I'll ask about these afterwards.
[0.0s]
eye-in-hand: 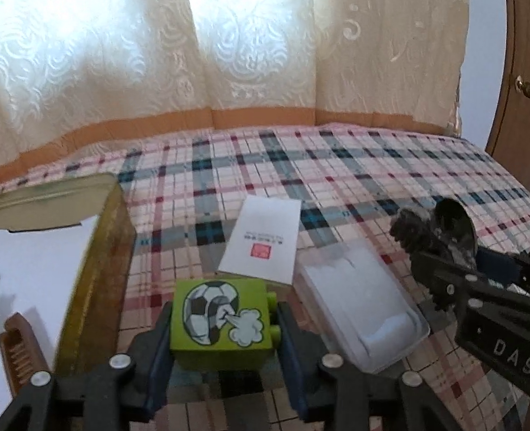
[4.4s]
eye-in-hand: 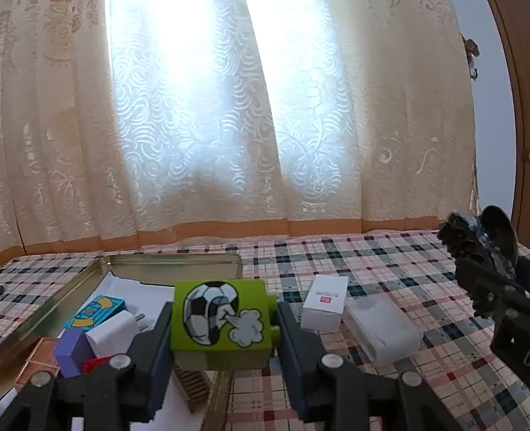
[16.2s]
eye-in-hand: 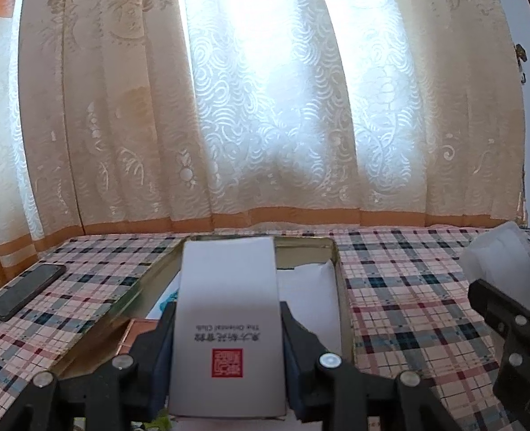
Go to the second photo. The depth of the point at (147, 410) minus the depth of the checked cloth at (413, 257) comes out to -353 mm.
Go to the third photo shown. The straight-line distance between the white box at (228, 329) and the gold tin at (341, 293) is 200 mm.
